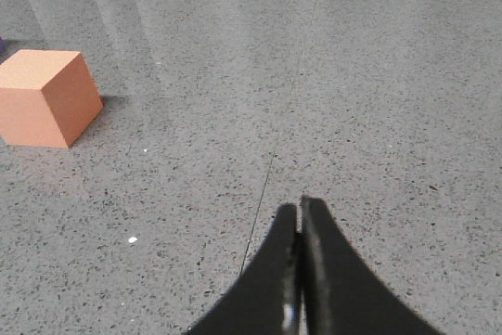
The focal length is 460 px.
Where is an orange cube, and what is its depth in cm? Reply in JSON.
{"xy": [45, 96], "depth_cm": 36.3}
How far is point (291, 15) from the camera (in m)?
0.586
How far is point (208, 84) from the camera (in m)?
0.461
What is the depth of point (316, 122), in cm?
40.3
